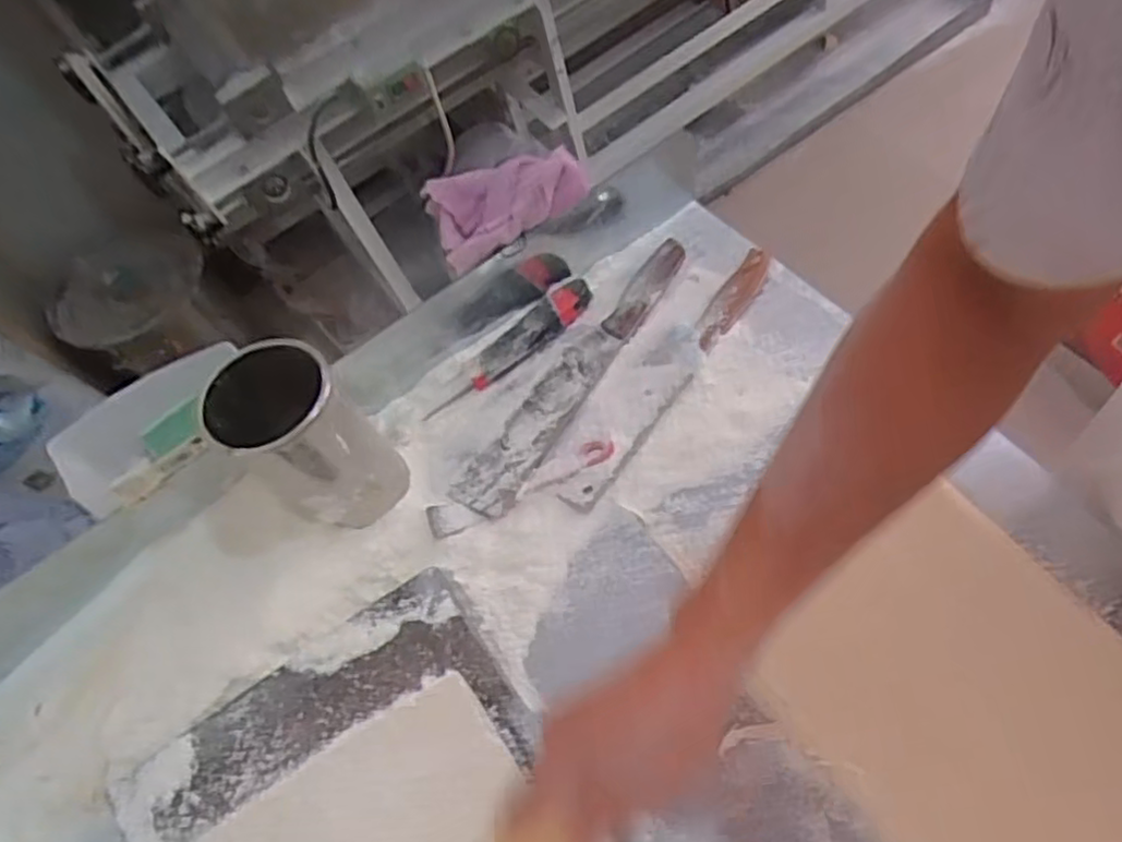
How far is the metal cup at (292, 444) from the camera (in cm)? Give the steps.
Endpoints: (232, 359), (387, 514)
Physical span ≈ 17.0 cm
Apparent span = sqrt((387 - 232)^2 + (514 - 359)^2) = 219 px
Focal length ≈ 740 px
Distance from the camera = focal length * physical span / apparent span = 740 * 17.0 / 219 = 57.4 cm
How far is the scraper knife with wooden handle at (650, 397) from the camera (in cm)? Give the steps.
Endpoints: (756, 248), (560, 501)
Physical span ≈ 28.2 cm
Apparent span = sqrt((756 - 560)^2 + (501 - 248)^2) = 320 px
Distance from the camera = focal length * physical span / apparent span = 740 * 28.2 / 320 = 65.2 cm
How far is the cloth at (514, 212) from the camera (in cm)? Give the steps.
Endpoints: (437, 231), (586, 176)
Physical span ≈ 13.4 cm
Apparent span = sqrt((586 - 437)^2 + (231 - 176)^2) = 159 px
Distance from the camera = focal length * physical span / apparent span = 740 * 13.4 / 159 = 62.4 cm
